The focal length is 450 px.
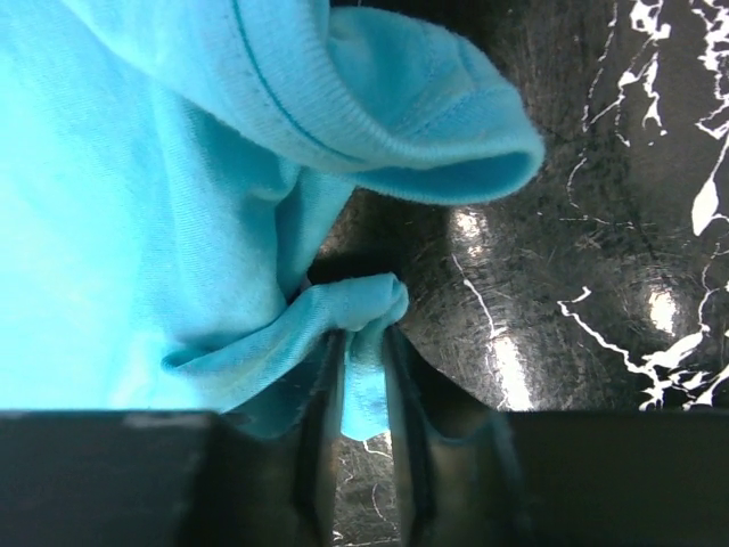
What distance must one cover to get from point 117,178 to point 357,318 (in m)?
0.080

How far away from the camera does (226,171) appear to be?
0.333 feet

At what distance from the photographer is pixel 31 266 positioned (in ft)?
0.482

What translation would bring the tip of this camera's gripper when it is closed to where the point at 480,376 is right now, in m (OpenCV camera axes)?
(0.042, 0.016, 0.012)

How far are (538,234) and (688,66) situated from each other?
53 millimetres

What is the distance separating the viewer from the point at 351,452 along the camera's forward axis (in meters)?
0.189

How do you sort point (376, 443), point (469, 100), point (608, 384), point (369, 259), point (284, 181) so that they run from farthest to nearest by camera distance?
point (376, 443), point (608, 384), point (369, 259), point (284, 181), point (469, 100)

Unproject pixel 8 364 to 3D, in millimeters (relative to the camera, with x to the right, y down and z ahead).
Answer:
(-139, 33, 170)

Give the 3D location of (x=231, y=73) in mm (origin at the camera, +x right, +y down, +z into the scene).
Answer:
(-19, -28, 61)

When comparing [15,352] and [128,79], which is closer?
[128,79]

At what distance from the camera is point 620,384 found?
0.525 feet

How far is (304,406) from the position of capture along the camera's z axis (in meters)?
0.081

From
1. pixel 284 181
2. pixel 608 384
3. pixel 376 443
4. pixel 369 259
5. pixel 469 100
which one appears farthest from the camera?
pixel 376 443

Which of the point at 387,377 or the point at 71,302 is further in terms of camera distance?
the point at 71,302

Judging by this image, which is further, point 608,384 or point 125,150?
point 608,384

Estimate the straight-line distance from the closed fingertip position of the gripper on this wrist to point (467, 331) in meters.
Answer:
0.035

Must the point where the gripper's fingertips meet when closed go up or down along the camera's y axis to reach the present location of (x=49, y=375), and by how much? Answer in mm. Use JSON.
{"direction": "down", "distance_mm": 19}

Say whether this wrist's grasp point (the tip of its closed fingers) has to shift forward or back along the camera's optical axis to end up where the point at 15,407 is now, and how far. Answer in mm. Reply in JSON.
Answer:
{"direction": "forward", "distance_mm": 35}

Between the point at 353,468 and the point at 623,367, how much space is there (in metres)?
0.116

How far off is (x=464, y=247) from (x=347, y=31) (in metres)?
0.072

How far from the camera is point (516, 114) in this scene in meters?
0.076

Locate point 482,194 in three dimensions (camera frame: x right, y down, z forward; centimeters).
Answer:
(2.1, -1.6, 8.4)

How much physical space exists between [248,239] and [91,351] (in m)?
0.099

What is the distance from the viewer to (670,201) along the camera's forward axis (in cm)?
12.3

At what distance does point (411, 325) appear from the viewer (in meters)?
0.151

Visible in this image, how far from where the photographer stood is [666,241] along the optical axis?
0.130 metres

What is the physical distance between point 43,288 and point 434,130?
0.488ft
